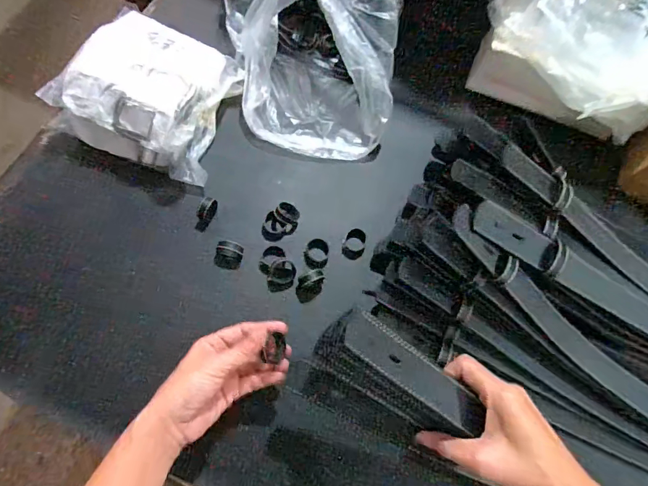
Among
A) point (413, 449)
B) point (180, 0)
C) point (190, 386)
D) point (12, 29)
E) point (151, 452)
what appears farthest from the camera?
point (12, 29)

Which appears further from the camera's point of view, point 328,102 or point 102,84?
point 328,102

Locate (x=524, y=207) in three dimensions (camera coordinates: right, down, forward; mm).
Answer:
(199, -37, 437)

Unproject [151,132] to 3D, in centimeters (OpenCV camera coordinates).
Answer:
(-21.1, -13.5, 49.0)

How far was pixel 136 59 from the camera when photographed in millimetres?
501

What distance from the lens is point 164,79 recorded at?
1.630 ft

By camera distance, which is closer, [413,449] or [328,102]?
[413,449]

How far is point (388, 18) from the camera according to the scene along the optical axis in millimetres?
553

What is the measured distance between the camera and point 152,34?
0.531 meters

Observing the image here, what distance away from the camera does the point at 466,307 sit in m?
0.452

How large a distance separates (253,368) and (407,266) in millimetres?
196

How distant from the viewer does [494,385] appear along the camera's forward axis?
14.63 inches

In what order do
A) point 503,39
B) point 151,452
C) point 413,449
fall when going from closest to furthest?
point 151,452
point 413,449
point 503,39

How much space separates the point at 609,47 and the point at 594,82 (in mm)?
46

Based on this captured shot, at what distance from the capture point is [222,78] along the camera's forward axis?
0.553 meters

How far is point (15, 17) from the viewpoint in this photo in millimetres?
1674

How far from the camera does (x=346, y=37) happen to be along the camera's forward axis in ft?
1.747

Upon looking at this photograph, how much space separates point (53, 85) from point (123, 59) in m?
0.095

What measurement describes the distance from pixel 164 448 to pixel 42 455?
20.4 cm

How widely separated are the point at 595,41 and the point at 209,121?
500 mm

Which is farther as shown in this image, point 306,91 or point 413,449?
point 306,91

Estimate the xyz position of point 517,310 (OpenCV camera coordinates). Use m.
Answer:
(0.195, 0.067, 0.448)

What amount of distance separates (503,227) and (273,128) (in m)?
0.336
